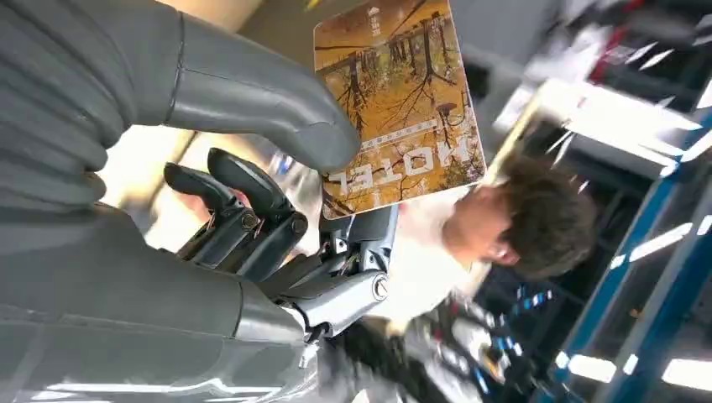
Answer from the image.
Q1. what is distance between the spot at pixel 677,306 and the spot at pixel 299,54
Answer in centimetres. Answer in a sentence.
A1. distance from the spot at pixel 677,306 to the spot at pixel 299,54 is roughly 408.4 centimeters

Q2. closest to cam between the spot at pixel 159,171 and the spot at pixel 677,306? Answer in a sentence.
A2. Of the spot at pixel 159,171 and the spot at pixel 677,306, the shallower in depth is the spot at pixel 159,171.

Q3. Distance of the spot at pixel 299,54 from camera < 70 centimeters?
A3. Yes

